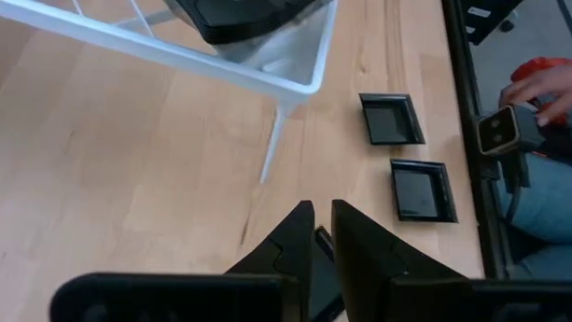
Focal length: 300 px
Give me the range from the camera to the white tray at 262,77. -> Its depth is about 14 cm.
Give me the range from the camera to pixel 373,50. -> Its depth is about 38 cm.
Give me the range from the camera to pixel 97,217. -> Its depth is about 24 cm.
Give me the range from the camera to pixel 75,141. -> Its depth is about 26 cm.
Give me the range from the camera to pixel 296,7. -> Its depth is about 12 cm.
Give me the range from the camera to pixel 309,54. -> Its depth is about 15 cm.
